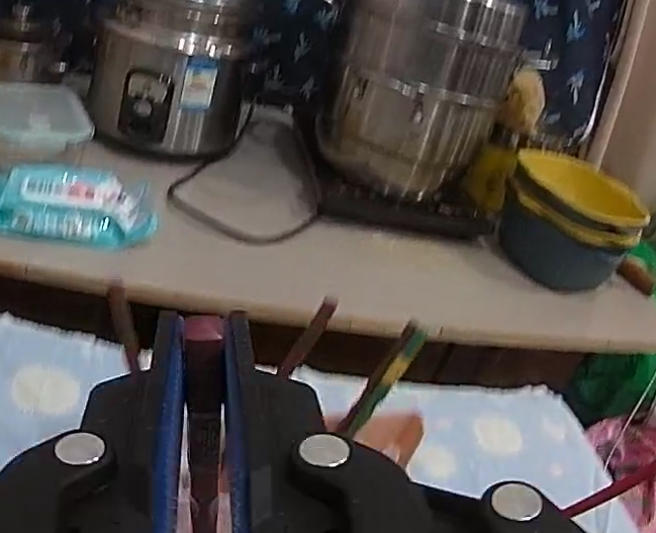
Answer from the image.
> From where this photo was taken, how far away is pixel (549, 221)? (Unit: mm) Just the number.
846
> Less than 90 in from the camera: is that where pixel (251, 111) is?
Yes
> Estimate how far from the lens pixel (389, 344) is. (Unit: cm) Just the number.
74.4
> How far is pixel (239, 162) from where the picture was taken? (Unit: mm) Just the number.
966
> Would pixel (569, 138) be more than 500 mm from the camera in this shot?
Yes
